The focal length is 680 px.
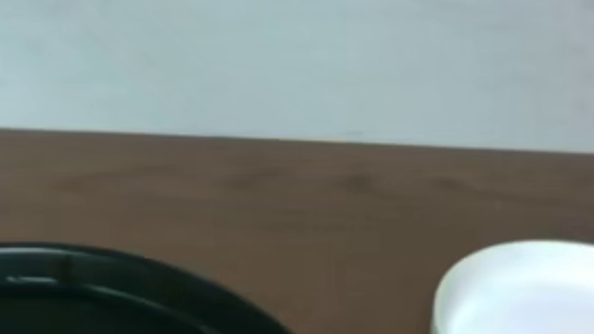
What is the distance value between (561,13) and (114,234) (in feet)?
1.333

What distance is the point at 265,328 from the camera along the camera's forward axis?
0.352 meters

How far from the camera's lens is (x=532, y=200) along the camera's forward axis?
55.9 cm

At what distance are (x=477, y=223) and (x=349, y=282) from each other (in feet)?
0.435

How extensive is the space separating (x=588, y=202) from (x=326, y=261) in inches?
9.38

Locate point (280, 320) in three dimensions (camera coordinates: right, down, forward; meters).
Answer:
(-0.010, 0.088, 0.388)

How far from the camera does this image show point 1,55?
56.7 centimetres

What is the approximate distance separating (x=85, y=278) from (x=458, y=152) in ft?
1.219

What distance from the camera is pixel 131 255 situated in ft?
1.291

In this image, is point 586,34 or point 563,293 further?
point 586,34

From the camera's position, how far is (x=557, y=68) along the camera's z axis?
62.2 centimetres

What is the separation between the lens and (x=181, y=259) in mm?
435

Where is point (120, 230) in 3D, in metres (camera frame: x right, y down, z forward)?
(-0.123, 0.044, 0.461)

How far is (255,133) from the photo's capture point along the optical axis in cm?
61.9

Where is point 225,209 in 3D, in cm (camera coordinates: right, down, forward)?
(-5.3, 3.1, 49.9)

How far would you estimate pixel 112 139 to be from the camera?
594mm

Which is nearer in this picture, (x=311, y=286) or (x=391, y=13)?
(x=311, y=286)

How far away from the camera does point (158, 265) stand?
1.273 ft

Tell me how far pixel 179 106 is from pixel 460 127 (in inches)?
9.86

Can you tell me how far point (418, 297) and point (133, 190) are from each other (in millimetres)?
227
